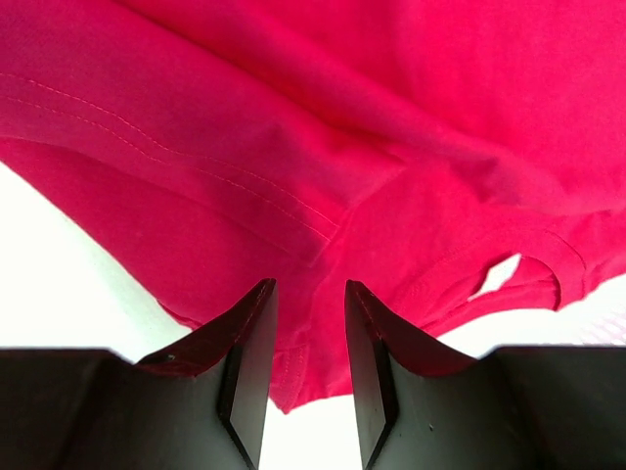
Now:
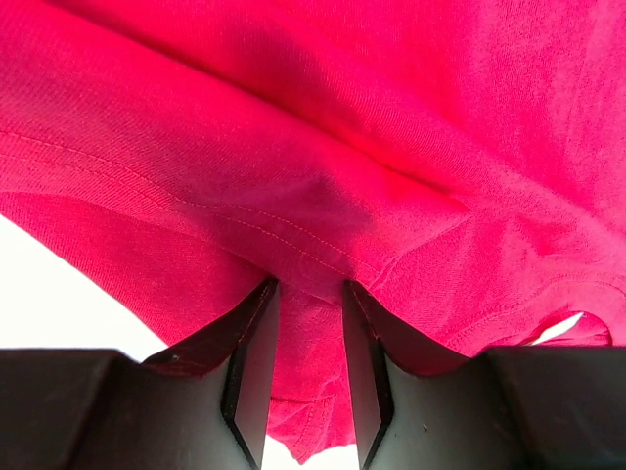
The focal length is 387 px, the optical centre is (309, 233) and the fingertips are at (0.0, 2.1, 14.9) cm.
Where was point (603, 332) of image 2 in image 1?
[549, 276]
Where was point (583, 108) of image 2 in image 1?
[506, 56]
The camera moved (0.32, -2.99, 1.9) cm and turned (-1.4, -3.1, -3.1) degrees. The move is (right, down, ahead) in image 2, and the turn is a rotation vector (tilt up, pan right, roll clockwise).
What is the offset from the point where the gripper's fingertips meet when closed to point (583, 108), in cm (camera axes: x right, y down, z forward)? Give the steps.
Match in image 1: (506, 56)
Lens distortion: small
Corrected for the turn = (506, 56) rotated by (1.4, 3.1, 3.1) degrees = (546, 51)
Shift in y = 51 - 108 = -57 px
Pixels from centre = 51 - 233 = -182 px
Depth = (focal length * move down - pixels from centre * move ahead) / shift = (387 * (-2.99) - (-182) * 1.9) / (-57) = (-1157.13 - (-345.8)) / (-57) = -811.33 / (-57) = 14.2 cm
Right of the camera: about 10.2 cm
Down from the camera: about -4.7 cm
From the fingertips = (right, down, depth) - fingertips = (10.2, -4.7, 14.2) - (0.0, 2.1, 14.9) = (10.2, -6.8, -0.7) cm
Would the fingertips close on that exact spot? no
